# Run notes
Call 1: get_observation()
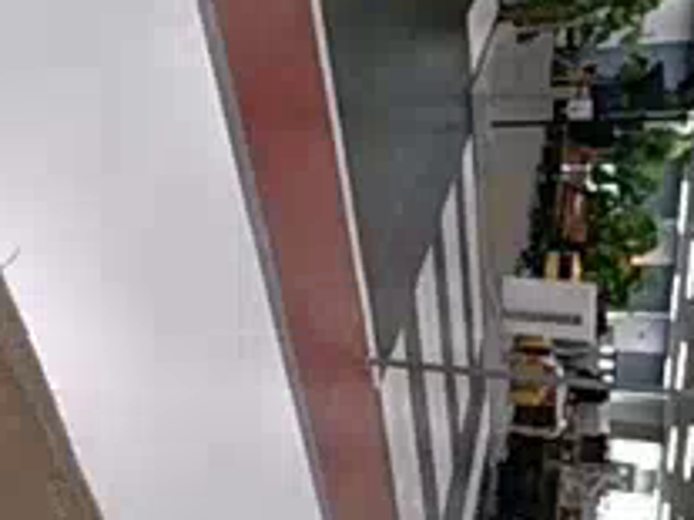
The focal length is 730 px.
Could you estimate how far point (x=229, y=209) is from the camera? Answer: 0.60 metres from the camera.
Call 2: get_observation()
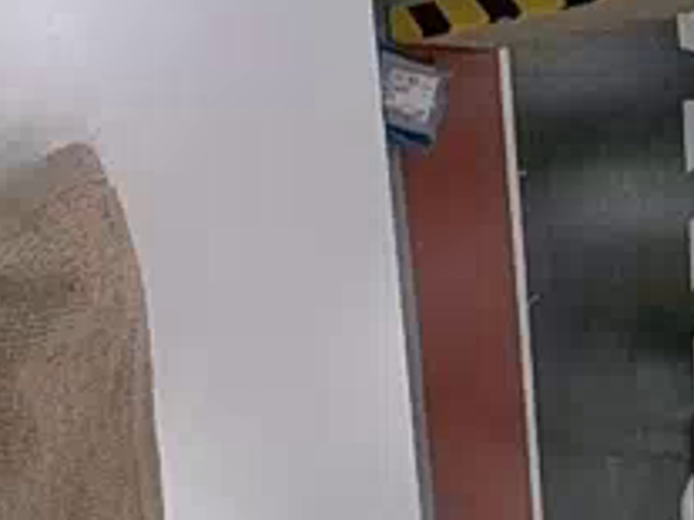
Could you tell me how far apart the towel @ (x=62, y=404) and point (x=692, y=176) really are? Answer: Roughly 7.15 metres.
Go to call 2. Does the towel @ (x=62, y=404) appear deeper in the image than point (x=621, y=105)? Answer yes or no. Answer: No
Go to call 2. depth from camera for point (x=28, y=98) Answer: Somewhere near 0.24 metres.
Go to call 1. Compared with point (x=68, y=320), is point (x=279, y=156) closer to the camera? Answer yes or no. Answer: No
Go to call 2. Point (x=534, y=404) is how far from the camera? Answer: Roughly 3.25 metres from the viewpoint.
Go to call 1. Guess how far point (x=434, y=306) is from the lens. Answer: Somewhere near 5.56 metres.
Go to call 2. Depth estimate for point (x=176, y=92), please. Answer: Its depth is about 0.30 metres.
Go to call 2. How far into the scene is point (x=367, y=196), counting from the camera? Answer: About 0.42 metres.
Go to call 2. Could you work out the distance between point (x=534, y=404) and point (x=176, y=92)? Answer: Somewhere around 3.15 metres.
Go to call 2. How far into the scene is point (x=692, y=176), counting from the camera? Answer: 6.70 metres or so.
